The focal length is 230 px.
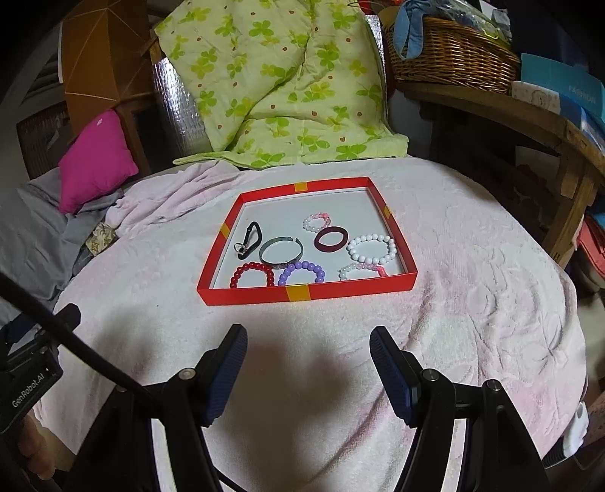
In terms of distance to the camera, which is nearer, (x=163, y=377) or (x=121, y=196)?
(x=163, y=377)

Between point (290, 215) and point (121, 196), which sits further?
point (121, 196)

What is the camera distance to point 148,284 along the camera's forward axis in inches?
13.38

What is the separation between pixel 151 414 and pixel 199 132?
3.667ft

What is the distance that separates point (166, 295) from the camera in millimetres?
317

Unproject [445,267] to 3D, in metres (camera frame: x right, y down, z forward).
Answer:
(0.193, 0.000, 0.282)

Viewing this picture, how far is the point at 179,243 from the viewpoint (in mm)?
411

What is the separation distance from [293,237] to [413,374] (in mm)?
300

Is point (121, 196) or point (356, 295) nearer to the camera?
point (356, 295)

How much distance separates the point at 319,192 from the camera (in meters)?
0.450

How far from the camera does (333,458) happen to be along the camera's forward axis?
147mm

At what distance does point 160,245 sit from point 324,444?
0.457m

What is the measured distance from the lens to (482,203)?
0.389 m

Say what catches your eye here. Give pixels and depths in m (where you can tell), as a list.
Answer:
- grey metal bangle [282, 253]
- wooden shelf [529, 125]
- black clip [250, 240]: 0.368 m
- dark maroon ring [332, 238]
- red bead bracelet [252, 275]
- purple bead bracelet [301, 273]

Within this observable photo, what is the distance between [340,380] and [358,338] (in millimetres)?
48

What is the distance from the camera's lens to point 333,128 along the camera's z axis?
0.709 m

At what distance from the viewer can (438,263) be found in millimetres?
289

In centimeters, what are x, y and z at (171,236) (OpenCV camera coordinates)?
(-29.7, -6.7, 44.5)
